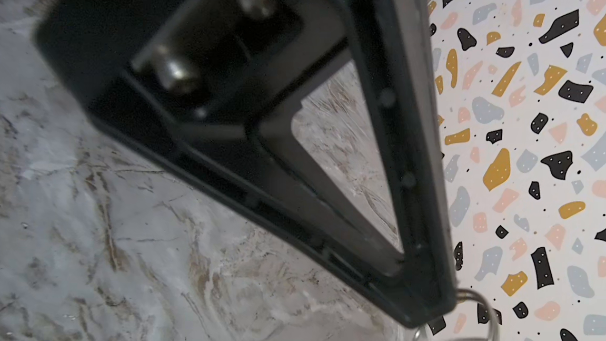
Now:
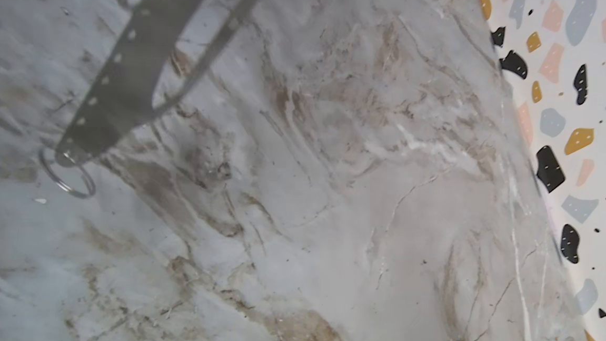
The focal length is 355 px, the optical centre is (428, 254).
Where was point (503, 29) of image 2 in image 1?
hidden
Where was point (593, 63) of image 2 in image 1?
[466, 242]
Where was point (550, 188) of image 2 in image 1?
[434, 332]
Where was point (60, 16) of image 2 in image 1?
[19, 230]
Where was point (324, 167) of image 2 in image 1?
[231, 338]
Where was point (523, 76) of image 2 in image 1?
hidden
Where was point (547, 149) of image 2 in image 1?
hidden
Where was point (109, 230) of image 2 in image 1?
out of view
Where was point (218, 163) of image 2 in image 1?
out of view
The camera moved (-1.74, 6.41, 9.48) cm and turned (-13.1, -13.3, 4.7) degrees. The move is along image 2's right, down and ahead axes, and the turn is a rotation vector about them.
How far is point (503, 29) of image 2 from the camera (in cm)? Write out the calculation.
Match in image 1: hidden, so can't triangulate
Estimated depth ≈ 51.7 cm
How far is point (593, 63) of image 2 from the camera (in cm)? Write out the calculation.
Match in image 1: (466, 242)
Lens distortion: small, but non-square pixels can throw off triangulation
Estimated depth ≈ 43.4 cm
